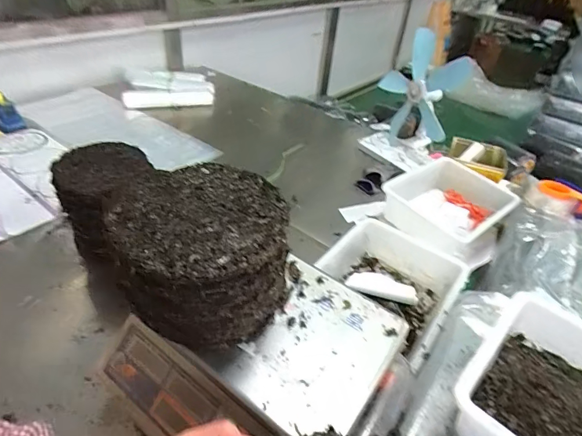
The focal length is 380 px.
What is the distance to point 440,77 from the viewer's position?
1.376 metres

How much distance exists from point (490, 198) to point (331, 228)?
2.066 feet

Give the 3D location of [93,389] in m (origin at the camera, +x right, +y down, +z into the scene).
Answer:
(-0.362, 0.315, 0.692)

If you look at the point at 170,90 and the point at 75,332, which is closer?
the point at 75,332

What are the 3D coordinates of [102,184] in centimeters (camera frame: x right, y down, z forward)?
(-42.4, -7.5, 84.9)

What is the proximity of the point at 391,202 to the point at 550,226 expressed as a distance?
41.5cm

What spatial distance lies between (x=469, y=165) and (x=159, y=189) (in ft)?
3.836

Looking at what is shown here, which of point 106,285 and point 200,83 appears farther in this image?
point 200,83

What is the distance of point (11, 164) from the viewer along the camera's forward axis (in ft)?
3.845

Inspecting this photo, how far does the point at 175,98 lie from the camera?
1.747m

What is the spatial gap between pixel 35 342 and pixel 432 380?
2.513 feet

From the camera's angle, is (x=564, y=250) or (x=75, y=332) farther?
(x=564, y=250)

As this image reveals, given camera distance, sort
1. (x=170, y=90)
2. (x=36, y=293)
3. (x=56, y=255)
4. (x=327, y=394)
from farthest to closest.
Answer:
(x=170, y=90) > (x=56, y=255) > (x=36, y=293) > (x=327, y=394)

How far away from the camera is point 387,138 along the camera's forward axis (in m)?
1.608

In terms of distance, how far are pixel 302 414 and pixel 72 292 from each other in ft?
2.165

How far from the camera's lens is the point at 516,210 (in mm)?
1150

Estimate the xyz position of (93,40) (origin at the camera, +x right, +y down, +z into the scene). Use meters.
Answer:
(-1.000, -0.894, 1.908)

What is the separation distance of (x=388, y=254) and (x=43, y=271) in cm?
85.0

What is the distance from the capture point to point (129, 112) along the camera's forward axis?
1.613m

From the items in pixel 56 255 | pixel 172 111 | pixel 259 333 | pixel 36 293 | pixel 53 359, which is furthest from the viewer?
pixel 172 111

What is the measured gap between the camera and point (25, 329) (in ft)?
2.567

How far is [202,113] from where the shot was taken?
5.565 ft

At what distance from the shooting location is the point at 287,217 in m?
0.482
